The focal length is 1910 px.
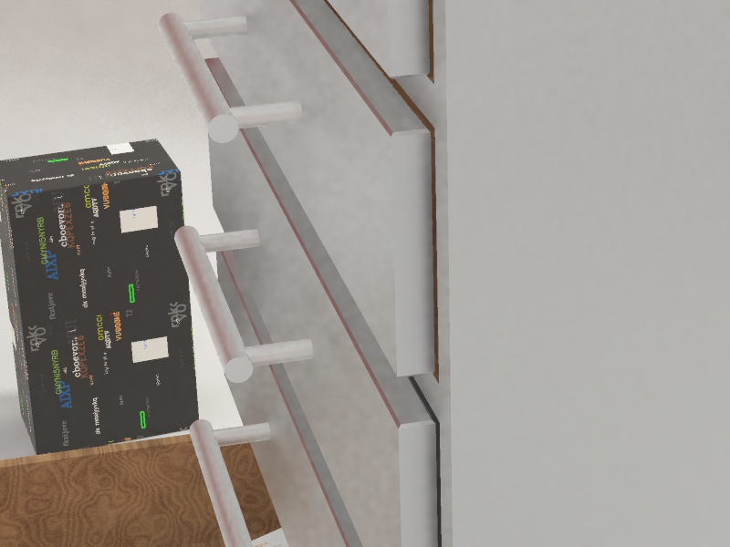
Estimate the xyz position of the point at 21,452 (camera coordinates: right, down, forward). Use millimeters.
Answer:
(-211, 110, 1172)

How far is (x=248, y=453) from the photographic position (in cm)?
102.6

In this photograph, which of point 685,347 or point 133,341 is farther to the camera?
point 133,341

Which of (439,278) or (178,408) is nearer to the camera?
(439,278)

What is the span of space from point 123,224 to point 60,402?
11.9 centimetres

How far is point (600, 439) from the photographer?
587mm

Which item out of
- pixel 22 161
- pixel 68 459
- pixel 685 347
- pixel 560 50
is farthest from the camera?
pixel 22 161

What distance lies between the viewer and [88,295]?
1135 millimetres

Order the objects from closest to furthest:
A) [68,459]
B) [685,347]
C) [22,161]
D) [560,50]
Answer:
[560,50] < [685,347] < [68,459] < [22,161]

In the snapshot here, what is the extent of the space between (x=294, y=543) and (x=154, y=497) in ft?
0.660

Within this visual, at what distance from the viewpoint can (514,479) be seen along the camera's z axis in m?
0.585

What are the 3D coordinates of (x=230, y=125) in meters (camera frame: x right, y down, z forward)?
(-0.048, -0.053, 0.678)

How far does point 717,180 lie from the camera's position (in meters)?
0.560

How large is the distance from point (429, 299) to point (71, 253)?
578 mm

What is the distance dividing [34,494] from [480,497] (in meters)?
0.472

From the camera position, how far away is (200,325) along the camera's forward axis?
1.330m

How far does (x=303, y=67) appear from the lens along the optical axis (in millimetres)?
677

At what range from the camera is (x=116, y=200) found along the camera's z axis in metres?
1.117

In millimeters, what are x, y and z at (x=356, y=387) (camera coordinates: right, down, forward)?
(-3, 39, 652)

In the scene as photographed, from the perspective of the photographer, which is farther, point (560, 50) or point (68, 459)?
point (68, 459)

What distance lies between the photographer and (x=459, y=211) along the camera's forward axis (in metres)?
0.545

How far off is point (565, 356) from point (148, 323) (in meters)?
0.613

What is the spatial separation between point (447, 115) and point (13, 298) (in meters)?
0.664
